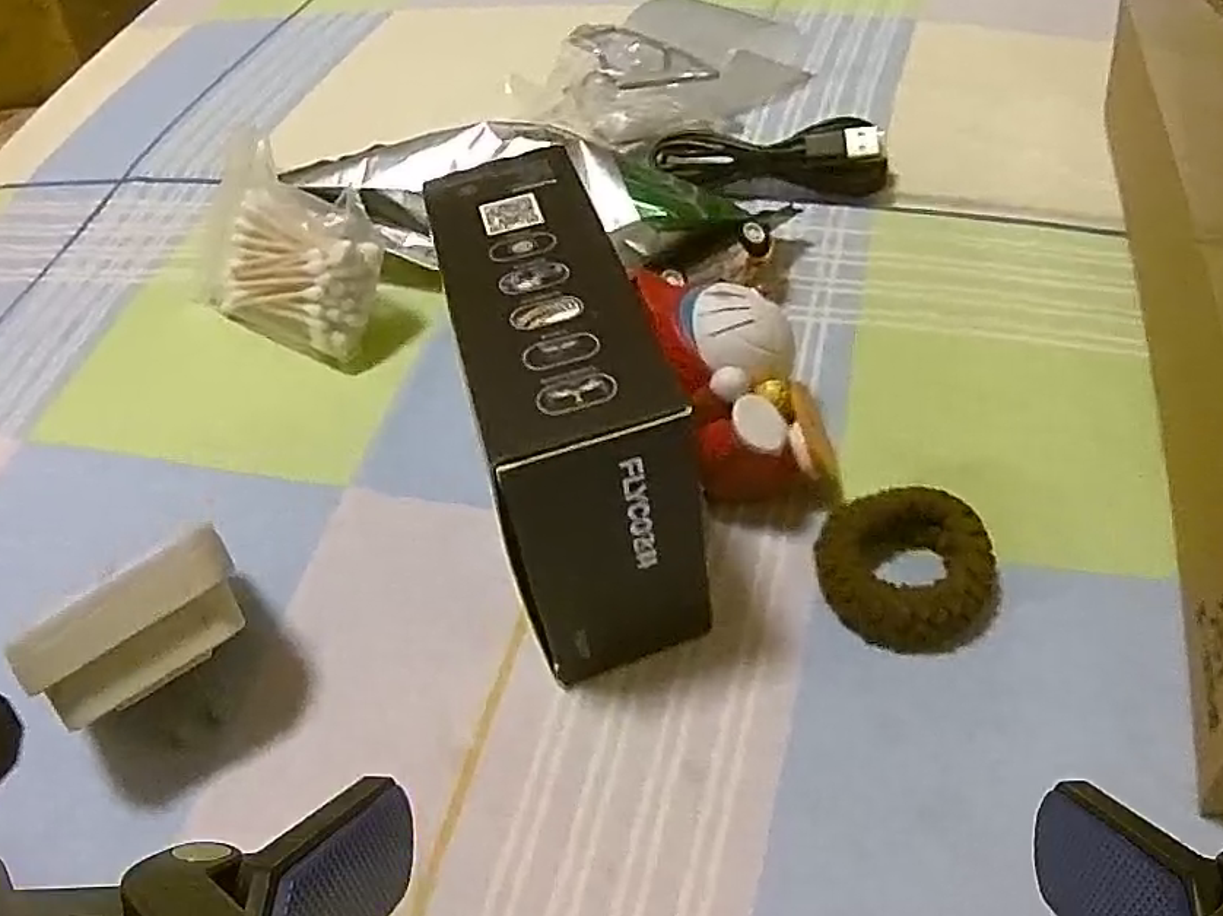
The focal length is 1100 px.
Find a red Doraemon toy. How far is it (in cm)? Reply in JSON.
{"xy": [728, 343], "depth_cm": 29.6}
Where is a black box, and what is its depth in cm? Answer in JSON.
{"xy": [583, 416], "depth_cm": 22.3}
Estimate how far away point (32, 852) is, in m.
0.24
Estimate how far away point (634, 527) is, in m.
0.24
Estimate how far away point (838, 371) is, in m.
0.35
